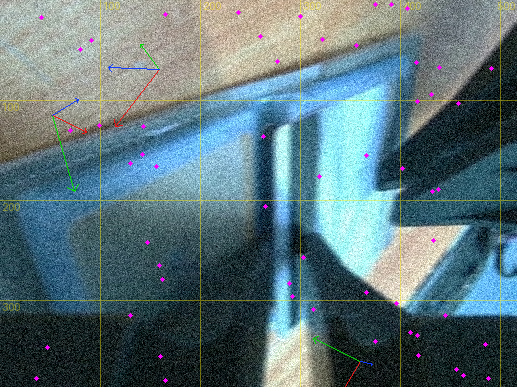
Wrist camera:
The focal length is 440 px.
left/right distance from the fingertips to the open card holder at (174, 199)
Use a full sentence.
The lateral shift required before the jaws line up with the open card holder at (174, 199) is 2.6 centimeters left.
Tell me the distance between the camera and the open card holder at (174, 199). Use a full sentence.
The range from the camera to the open card holder at (174, 199) is 10.8 centimeters.
